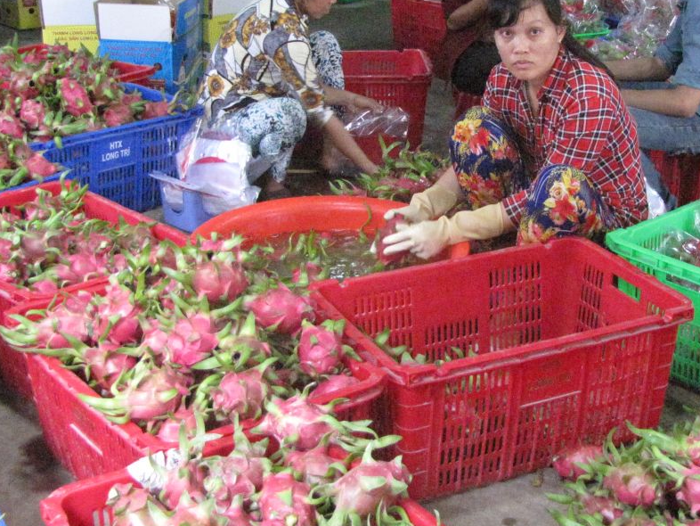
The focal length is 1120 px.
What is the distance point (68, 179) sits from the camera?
3622 mm

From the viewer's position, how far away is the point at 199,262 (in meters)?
2.42

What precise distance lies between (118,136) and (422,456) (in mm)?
1996

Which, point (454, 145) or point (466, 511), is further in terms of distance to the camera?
point (454, 145)

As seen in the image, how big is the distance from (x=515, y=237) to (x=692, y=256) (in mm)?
536

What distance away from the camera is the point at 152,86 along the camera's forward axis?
15.1 ft

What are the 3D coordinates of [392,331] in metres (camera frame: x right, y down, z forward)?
(0.10, 0.16, 2.69)

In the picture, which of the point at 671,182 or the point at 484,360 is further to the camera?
the point at 671,182

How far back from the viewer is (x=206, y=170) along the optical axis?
3.80m

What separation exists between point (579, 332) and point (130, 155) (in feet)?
6.86

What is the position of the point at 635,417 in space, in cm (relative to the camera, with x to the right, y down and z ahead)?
(68, 37, 267)

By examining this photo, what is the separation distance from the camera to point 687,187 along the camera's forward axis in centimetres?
400

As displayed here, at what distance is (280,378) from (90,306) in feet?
1.50

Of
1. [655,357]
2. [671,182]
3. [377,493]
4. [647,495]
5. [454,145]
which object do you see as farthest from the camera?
[671,182]

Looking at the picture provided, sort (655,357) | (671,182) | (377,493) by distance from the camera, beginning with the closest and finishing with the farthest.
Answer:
(377,493) < (655,357) < (671,182)

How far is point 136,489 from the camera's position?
1813 millimetres

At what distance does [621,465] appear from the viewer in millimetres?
2279

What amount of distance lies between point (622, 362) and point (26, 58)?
2.68 meters

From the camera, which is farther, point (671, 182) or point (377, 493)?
point (671, 182)

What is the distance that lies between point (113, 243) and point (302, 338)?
32.3 inches

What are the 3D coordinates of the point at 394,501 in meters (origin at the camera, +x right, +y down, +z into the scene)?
(0.07, 0.38, 1.85)

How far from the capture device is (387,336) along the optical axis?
8.47 feet

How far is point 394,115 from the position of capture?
14.8 ft
